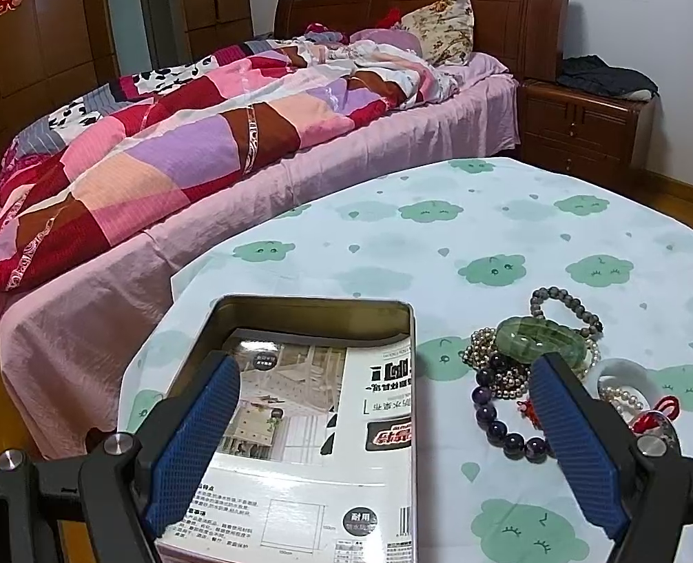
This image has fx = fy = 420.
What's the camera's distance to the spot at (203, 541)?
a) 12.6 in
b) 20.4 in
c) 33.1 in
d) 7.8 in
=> d)
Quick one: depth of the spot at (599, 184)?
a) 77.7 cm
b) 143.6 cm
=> b)
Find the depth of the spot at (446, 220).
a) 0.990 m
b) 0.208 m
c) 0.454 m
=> c)
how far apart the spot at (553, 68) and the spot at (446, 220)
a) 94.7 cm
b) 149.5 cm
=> b)
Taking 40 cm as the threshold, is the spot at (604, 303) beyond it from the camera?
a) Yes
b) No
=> b)
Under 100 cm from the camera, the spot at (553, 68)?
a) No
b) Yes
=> a)
